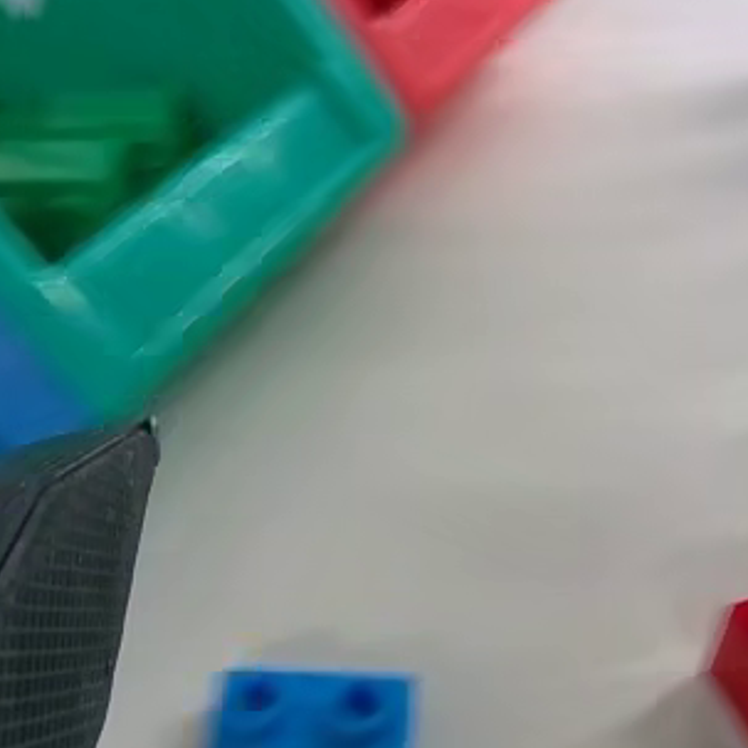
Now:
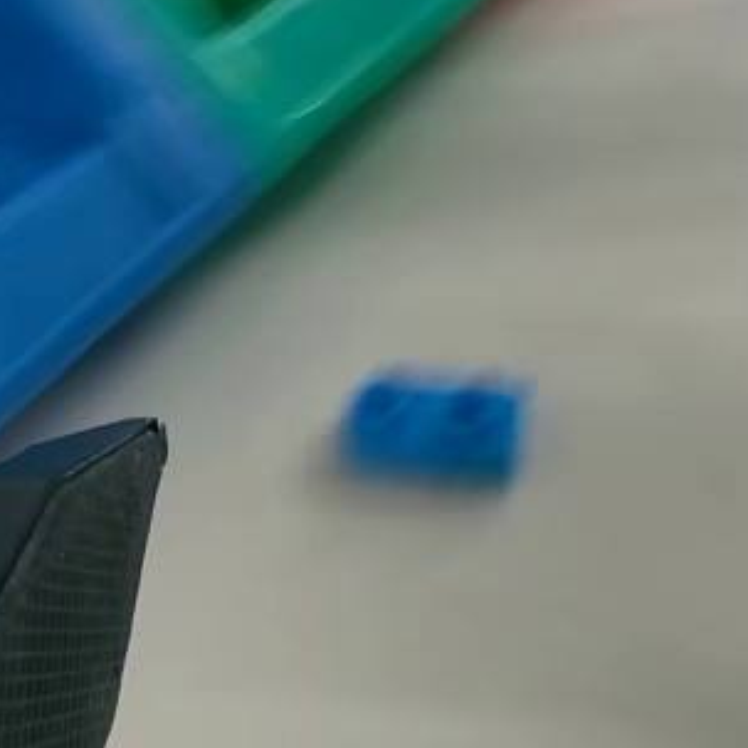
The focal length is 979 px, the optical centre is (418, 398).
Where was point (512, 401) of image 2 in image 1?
[405, 687]
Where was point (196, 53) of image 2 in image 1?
[39, 282]
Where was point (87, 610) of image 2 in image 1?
on the gripper
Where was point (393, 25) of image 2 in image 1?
[251, 241]
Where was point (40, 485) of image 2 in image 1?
on the gripper
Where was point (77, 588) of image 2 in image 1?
on the gripper
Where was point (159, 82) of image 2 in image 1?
out of view
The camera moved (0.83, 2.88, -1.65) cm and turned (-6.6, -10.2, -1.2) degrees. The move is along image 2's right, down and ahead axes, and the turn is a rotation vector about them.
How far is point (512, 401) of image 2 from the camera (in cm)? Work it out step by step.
Same point in image 1: (405, 687)
Lens distortion: small
With the camera's turn undone = (405, 687) rotated by (6.6, 10.2, 1.2) degrees = (574, 572)
Parallax in y = 572 - 401 = 171 px
Pixels from centre = 572 - 398 = 174 px
Depth = (focal length * move down - pixels from centre * move ahead) / parallax = (979 * 2.88 - 174 * (-1.65)) / 171 = (2819.52 - (-287.1)) / 171 = 3106.62 / 171 = 18.2 cm
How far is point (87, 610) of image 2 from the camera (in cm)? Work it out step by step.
Same point in image 1: it moves with the camera, so can't triangulate
Depth: about 7.8 cm
